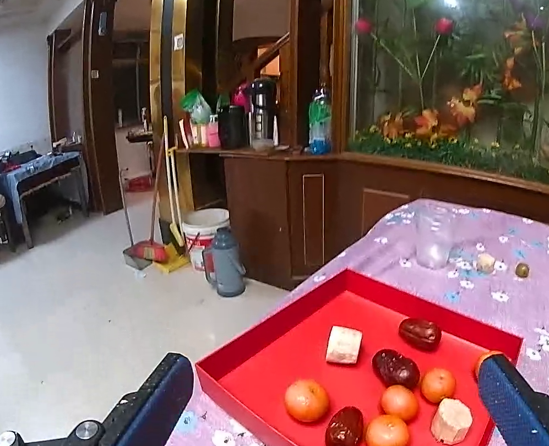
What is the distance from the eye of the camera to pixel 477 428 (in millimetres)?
211

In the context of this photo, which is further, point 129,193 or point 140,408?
point 129,193

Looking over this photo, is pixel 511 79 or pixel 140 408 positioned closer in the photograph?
pixel 140 408

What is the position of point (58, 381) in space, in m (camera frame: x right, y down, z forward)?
(-1.057, 0.683, 1.226)

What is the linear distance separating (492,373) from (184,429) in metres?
0.25

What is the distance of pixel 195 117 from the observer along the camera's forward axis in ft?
6.25

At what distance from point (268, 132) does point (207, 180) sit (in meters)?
0.60

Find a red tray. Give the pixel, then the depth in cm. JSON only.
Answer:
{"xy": [250, 370], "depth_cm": 30.1}

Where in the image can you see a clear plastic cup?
(433,238)

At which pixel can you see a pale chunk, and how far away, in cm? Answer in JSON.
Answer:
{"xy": [487, 263], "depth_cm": 45.0}

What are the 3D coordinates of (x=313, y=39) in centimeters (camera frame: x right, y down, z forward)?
(16.4, -97.0, 158.9)

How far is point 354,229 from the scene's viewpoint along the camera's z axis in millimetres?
1644

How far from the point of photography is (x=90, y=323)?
5.386 ft

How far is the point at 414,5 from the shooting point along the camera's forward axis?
1.18 m

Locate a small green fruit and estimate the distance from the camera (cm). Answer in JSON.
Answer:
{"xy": [521, 270], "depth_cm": 43.0}

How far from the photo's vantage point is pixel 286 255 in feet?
5.73

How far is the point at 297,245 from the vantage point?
173.1 centimetres

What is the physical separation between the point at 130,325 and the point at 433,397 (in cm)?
169.3

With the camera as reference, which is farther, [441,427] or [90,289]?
[90,289]

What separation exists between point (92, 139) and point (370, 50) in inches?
116.37

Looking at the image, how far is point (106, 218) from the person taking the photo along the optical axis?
3261mm
